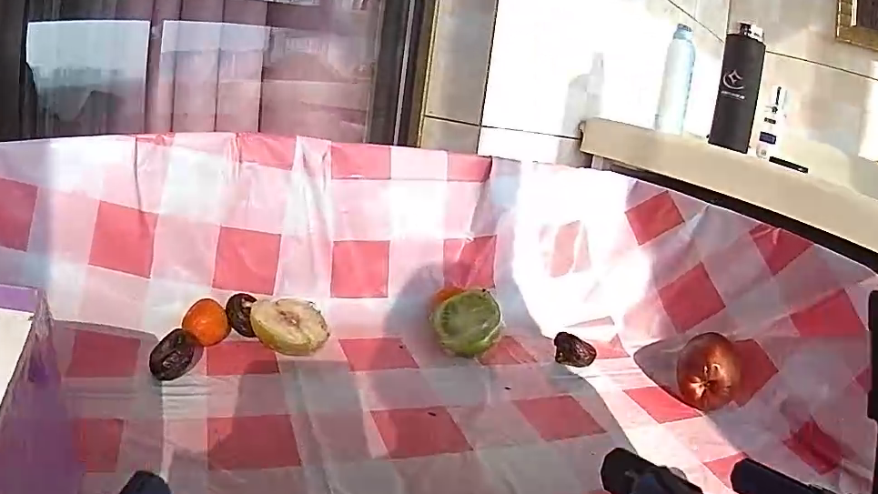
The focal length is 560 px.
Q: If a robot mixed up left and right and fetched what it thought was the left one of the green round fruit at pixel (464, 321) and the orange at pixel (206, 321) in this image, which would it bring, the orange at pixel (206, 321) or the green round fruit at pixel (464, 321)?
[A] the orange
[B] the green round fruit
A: B
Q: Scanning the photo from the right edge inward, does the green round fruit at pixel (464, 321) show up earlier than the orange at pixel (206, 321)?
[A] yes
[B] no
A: A
